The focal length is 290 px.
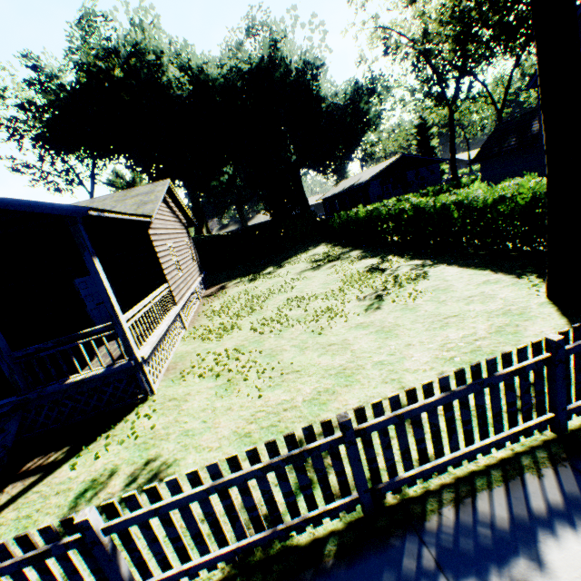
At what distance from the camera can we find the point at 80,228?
20.3ft

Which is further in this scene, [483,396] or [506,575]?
[483,396]

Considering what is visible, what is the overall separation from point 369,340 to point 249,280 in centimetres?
1246

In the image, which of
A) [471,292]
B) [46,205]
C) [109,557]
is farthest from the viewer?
[471,292]

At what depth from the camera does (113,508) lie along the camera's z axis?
2680mm

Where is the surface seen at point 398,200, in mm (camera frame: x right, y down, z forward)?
(6353, -5335, 17156)

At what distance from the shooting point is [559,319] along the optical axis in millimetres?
5715

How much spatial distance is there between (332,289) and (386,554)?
377 inches

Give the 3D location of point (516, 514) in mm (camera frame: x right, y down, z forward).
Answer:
(2147, 2121, 2754)

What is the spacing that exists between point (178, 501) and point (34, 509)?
3.87 metres

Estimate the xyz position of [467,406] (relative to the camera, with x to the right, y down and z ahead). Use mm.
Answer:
(1962, 1279, 3211)

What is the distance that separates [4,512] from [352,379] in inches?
247

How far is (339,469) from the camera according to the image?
306 cm

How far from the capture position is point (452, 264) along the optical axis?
10766mm

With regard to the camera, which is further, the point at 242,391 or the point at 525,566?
the point at 242,391

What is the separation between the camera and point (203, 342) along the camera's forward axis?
989 cm

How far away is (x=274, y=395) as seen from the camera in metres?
5.86

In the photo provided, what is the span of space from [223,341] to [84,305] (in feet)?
19.6

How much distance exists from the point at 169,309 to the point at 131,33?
42.1m

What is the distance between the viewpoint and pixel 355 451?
116 inches

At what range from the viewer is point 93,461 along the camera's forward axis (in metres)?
5.40

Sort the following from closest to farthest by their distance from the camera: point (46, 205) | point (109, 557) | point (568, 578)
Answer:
point (568, 578) < point (109, 557) < point (46, 205)

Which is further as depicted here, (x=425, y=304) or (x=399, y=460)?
(x=425, y=304)
